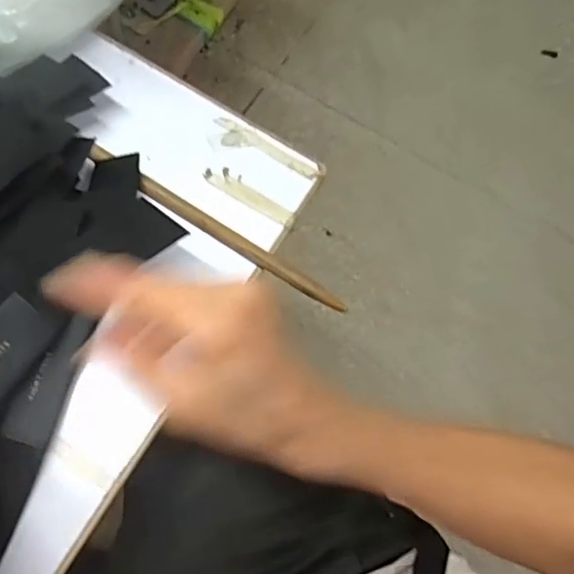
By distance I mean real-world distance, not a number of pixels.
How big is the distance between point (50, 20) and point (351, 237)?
0.955 meters

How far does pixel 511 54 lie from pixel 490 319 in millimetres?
717

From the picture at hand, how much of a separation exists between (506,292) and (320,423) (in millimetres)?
1093

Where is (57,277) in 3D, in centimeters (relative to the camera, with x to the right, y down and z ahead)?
(-11.2, -0.5, 26.4)

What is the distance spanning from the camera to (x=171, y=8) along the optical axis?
49.54 inches

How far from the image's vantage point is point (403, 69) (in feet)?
4.954

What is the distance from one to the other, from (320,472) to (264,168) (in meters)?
0.241

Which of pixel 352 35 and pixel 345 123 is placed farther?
pixel 352 35

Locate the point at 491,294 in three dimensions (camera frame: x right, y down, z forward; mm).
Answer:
(400, 10, 1294)

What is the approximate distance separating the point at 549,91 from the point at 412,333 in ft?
2.555

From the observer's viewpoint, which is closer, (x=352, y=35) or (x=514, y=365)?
(x=514, y=365)

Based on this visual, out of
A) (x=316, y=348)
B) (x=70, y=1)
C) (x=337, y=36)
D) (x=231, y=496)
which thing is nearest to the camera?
(x=70, y=1)

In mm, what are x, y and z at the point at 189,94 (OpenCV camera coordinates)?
(-81, -156, 452)

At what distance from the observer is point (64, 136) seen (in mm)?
366

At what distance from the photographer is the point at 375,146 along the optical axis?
1.305 metres

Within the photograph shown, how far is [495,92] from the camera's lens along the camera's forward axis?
1.595 m

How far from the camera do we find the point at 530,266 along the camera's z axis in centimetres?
131.7

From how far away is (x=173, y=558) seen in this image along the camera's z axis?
17.63 inches

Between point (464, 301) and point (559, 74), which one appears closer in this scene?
point (464, 301)

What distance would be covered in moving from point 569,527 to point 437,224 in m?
1.040

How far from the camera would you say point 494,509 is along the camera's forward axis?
0.311 metres

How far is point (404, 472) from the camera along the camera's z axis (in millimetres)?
300

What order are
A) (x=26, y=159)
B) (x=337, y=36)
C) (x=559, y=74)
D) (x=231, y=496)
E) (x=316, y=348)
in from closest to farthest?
1. (x=26, y=159)
2. (x=231, y=496)
3. (x=316, y=348)
4. (x=337, y=36)
5. (x=559, y=74)
